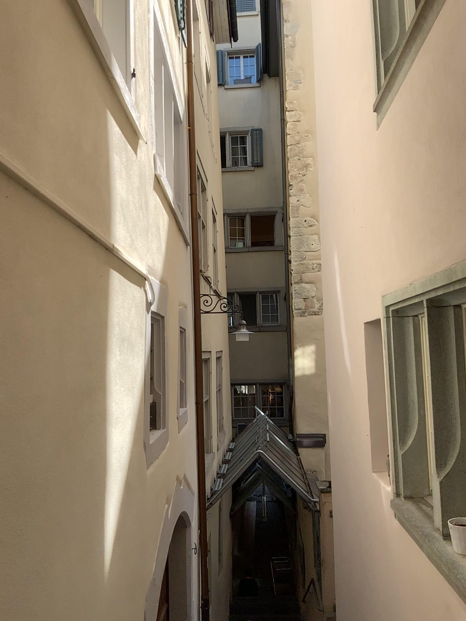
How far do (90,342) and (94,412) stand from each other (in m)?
0.34

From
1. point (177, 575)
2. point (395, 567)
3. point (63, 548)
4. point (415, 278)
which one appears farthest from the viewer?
point (177, 575)

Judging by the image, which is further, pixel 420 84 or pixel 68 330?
pixel 420 84

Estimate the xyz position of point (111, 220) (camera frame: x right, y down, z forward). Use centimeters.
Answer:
(-64, -46, 269)

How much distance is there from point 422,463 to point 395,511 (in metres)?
0.67

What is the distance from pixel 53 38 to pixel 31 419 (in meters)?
1.41

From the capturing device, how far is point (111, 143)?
9.22ft

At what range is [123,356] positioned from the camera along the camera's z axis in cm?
300

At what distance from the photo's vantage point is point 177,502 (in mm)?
4609

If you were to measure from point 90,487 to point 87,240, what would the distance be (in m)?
1.10

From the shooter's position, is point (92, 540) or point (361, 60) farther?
point (361, 60)

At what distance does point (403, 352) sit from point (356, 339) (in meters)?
1.50

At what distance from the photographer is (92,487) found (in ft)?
7.64

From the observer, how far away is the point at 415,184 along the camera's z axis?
2.73 m

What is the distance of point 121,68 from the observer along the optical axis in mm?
3209

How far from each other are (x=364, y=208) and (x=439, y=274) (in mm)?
1726

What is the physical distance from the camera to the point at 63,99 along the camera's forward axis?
205 centimetres

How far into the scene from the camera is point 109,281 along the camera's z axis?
271cm

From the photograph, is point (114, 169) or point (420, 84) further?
point (114, 169)

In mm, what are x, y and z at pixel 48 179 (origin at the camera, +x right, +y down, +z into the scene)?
(-669, -467, 1869)

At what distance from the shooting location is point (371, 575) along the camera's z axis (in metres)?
3.70

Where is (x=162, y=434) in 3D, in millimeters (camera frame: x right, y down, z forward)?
(-584, 1028, 4238)

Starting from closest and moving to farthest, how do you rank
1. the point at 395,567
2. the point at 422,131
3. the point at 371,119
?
the point at 422,131, the point at 395,567, the point at 371,119
